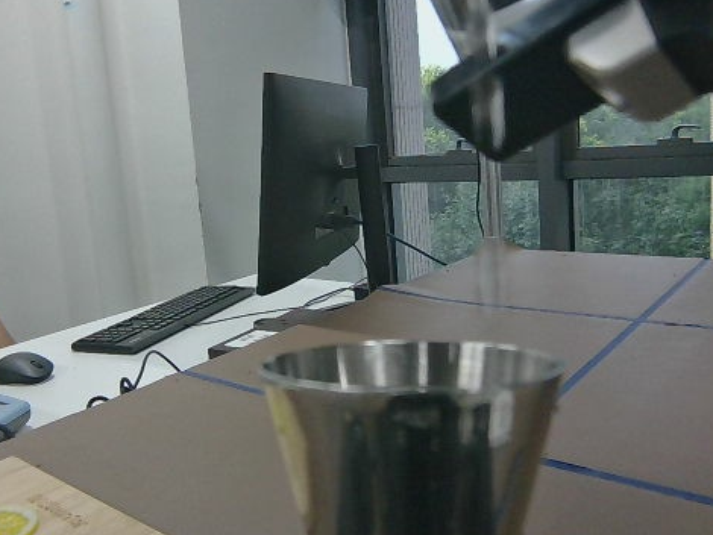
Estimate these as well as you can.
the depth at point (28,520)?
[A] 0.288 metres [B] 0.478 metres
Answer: B
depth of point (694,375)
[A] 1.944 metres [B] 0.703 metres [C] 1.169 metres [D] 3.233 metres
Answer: B
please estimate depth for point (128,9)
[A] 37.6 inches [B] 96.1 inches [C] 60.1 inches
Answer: B
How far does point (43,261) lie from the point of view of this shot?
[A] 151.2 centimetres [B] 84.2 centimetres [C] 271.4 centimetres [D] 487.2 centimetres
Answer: C
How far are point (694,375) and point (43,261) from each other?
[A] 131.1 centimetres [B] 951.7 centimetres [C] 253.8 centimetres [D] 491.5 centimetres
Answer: C
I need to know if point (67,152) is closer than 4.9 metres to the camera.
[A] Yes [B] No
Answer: A
